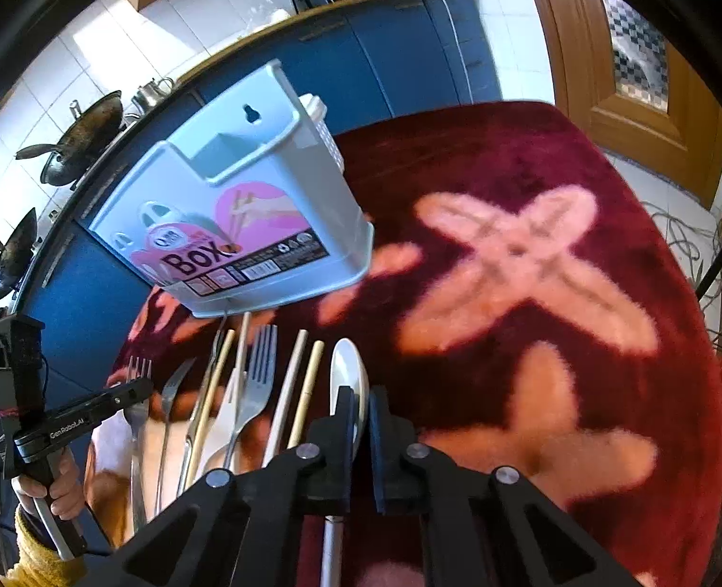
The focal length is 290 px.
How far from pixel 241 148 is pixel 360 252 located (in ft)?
0.365

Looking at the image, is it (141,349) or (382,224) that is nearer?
(382,224)

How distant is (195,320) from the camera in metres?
0.245

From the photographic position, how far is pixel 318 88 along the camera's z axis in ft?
2.059

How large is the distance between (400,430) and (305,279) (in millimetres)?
130

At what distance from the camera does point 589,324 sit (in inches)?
4.25

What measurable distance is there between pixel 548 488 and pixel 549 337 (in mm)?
68

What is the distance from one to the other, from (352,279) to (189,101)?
2.019ft

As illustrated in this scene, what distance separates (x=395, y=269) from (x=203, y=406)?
0.157 metres

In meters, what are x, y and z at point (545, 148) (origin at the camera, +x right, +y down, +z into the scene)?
(0.164, -0.134, 0.200)

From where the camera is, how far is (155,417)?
0.186 m

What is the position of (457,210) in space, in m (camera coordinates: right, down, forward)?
(0.068, -0.059, 0.192)

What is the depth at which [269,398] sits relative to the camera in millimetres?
153

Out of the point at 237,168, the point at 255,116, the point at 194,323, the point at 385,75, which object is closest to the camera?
the point at 237,168

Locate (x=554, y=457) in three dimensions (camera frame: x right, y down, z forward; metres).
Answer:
(0.076, 0.062, 0.082)

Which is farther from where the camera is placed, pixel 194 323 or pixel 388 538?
pixel 194 323

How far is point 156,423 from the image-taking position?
182 millimetres

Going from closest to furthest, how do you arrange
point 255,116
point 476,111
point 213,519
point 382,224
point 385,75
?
point 213,519 < point 255,116 < point 382,224 < point 476,111 < point 385,75

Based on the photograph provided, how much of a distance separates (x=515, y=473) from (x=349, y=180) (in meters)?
0.273

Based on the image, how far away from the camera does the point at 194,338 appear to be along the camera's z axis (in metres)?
0.226

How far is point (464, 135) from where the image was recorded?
25.4 cm

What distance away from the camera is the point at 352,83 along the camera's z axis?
674 mm
